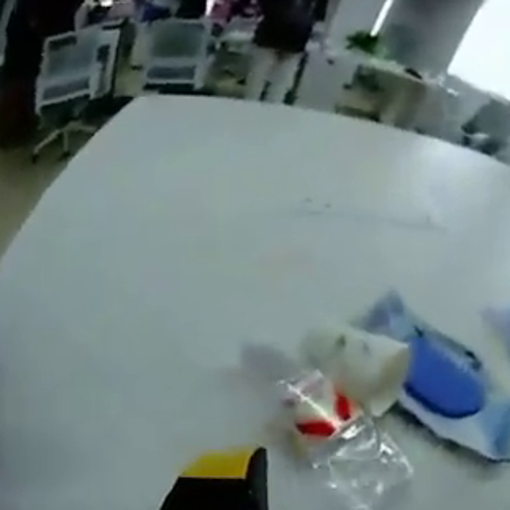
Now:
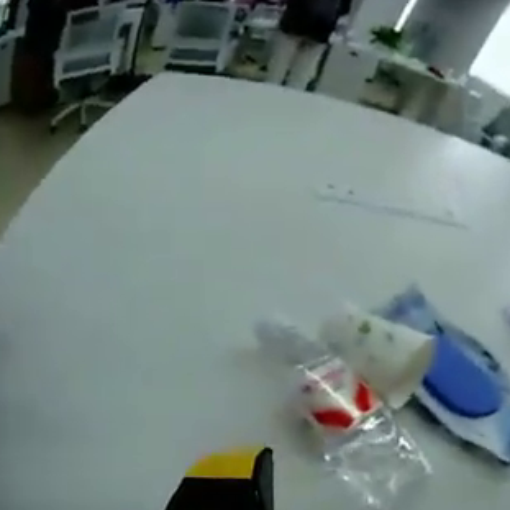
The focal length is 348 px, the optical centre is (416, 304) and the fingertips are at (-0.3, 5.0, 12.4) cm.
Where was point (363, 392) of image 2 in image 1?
[343, 402]
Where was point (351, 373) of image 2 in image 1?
[330, 384]
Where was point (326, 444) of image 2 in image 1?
[310, 453]
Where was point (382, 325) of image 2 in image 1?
[359, 336]
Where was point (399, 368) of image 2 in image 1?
[374, 378]
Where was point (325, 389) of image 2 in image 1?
[306, 401]
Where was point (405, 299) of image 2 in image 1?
[385, 306]
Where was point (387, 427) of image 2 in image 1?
[369, 433]
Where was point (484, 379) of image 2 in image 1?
[467, 379]
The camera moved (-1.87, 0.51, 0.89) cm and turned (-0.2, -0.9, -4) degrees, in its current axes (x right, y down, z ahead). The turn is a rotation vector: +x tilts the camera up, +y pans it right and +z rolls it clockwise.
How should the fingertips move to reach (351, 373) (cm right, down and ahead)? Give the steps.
Match in image 1: (330, 384)
Lens distortion: too large to triangulate
Depth ≈ 24.6 cm
Right of the camera ≈ -4.7 cm
Down from the camera ≈ 5.0 cm
Offset = (right, down, depth) - fingertips = (-4.7, 5.0, 24.6) - (-0.3, 5.0, 12.4) = (-4.4, 0.0, 12.2) cm
Would closing now pinch that exact spot? no
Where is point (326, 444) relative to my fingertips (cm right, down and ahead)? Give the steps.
Match in image 1: (310, 453)
Lens distortion: too large to triangulate
Depth ≈ 22.6 cm
Right of the camera ≈ -6.4 cm
Down from the camera ≈ 9.9 cm
Offset = (right, down, depth) - fingertips = (-6.4, 9.9, 22.6) - (-0.3, 5.0, 12.4) = (-6.1, 4.9, 10.2) cm
Would closing now pinch that exact spot? no
